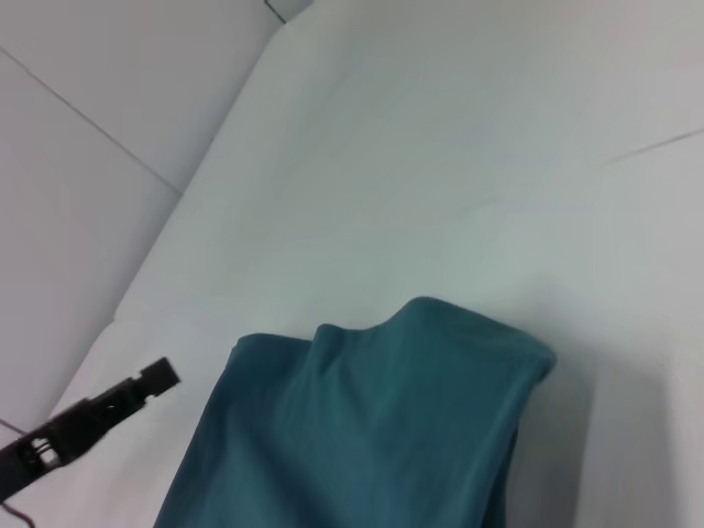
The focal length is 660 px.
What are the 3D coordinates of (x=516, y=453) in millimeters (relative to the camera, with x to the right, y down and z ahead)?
(72, 85, 303)

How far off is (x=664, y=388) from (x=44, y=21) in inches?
34.17

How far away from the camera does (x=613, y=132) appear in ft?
1.283

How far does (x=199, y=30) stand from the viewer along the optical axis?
3.377 ft

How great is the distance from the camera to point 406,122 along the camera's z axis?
0.589 meters

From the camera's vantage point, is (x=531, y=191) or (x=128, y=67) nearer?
(x=531, y=191)

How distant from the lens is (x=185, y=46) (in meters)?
1.009

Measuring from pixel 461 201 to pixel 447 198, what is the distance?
1.7cm

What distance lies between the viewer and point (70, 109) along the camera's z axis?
0.877m

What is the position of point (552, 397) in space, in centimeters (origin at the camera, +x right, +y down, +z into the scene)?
(8.9, 6.0, 30.8)

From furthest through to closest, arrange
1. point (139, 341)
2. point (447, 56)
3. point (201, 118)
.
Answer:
point (201, 118) → point (139, 341) → point (447, 56)

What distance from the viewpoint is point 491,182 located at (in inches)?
17.56

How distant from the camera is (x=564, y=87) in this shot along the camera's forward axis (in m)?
0.452

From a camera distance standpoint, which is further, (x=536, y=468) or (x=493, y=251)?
(x=493, y=251)

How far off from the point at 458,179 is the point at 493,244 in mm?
87

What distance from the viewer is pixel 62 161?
86.2cm

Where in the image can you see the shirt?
[375,441]

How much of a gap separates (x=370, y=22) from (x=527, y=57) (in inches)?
14.28
